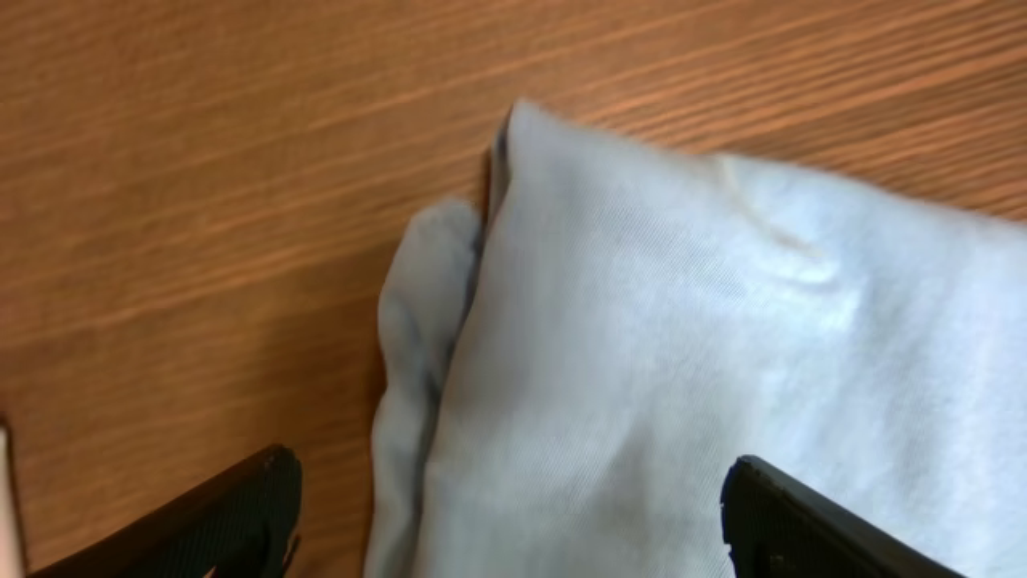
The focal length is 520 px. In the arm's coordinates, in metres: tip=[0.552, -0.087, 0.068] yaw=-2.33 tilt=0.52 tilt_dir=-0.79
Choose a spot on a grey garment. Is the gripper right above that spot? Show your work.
Grey garment: pixel (851, 342)
Where the gripper would land: (508, 422)
Error right in the image ≈ 0.102 m
Error up in the image ≈ 0.023 m
Image right, in the arm's axes = (cos(yaw), sin(yaw)) = (cos(-2.33), sin(-2.33)) = (-0.688, -0.725)
Image up, in the arm's axes = (-sin(yaw), cos(yaw)) = (0.725, -0.688)
Move = error right × image right + error up × image up = 0.102 × (-0.688, -0.725) + 0.023 × (0.725, -0.688) = (-0.054, -0.090) m
Target = tip + move = (0.552, -0.087) + (-0.054, -0.090) = (0.498, -0.177) m
Distance to move = √((-0.054)² + (-0.090)²) = 0.105 m
Lined up (within 0.02 m)? 0.105 ≥ 0.02, so no
